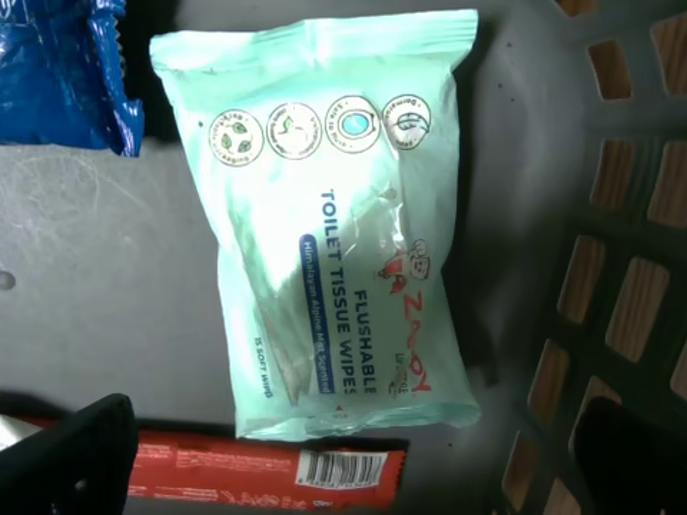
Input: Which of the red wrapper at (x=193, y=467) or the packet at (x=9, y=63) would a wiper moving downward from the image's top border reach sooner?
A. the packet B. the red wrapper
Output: A.
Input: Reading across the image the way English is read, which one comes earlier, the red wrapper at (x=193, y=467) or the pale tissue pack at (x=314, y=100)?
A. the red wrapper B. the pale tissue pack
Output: A.
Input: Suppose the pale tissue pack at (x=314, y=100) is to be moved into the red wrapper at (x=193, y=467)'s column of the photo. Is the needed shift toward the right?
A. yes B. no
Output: B.
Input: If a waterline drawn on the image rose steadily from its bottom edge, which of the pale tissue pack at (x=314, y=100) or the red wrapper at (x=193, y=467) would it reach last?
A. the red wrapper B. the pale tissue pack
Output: B.
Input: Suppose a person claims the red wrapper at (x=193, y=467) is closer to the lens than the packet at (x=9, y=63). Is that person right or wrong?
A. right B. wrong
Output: B.
